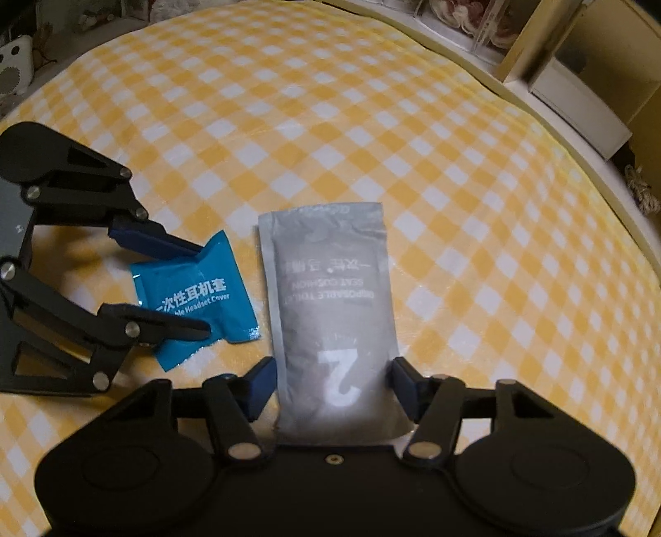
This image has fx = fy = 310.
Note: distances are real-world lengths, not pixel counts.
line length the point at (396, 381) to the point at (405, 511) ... 10 cm
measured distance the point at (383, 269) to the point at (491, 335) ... 9 cm
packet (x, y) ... (194, 295)
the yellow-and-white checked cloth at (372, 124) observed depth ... 24 cm
